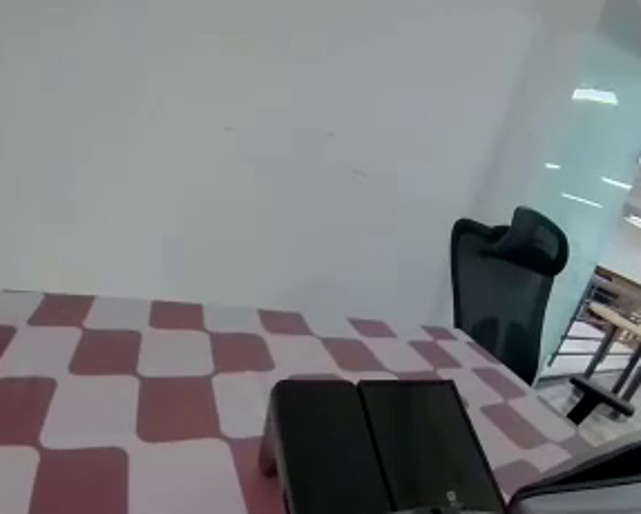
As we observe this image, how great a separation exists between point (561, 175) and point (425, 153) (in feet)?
2.497

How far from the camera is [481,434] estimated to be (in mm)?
300

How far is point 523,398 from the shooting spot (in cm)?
39.2

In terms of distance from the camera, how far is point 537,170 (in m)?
1.285

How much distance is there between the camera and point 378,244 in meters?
1.188

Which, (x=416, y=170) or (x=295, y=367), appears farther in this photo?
(x=416, y=170)

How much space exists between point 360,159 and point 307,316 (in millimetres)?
702

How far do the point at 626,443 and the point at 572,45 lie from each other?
1698mm

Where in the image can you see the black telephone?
(378,439)

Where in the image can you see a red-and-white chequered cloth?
(12, 488)

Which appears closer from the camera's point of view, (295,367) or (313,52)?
(295,367)

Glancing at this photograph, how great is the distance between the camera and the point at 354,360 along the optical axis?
0.412 m

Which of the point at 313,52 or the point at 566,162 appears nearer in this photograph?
the point at 313,52

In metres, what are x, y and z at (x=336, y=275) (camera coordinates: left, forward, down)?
(-0.051, 1.172, 0.063)

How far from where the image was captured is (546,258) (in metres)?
0.938

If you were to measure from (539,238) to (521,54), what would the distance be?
0.767 meters

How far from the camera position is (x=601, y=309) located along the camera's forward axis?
2.045m

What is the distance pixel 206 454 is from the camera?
22.8cm

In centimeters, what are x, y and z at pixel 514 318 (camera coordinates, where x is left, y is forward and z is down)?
(-63.2, 96.8, 18.5)
